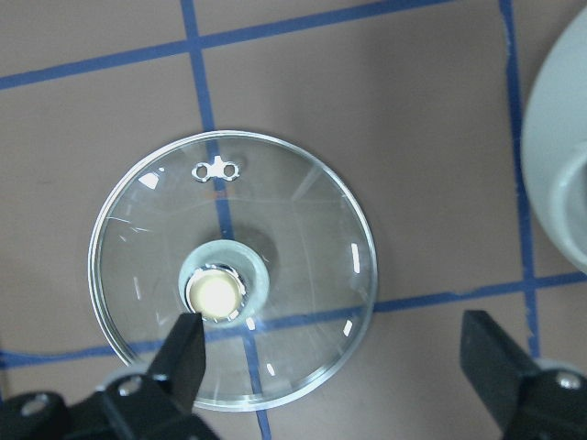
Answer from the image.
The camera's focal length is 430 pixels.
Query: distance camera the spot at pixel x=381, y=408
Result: 0.359 m
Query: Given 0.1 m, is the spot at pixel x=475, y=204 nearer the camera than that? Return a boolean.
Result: False
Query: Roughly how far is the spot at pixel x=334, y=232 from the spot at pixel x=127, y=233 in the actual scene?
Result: 0.167 m
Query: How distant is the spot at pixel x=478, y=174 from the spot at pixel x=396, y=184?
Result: 0.063 m
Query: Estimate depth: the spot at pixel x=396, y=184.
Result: 0.335 m
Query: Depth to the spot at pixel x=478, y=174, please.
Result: 0.331 m
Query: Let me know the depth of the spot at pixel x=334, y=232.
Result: 0.341 m
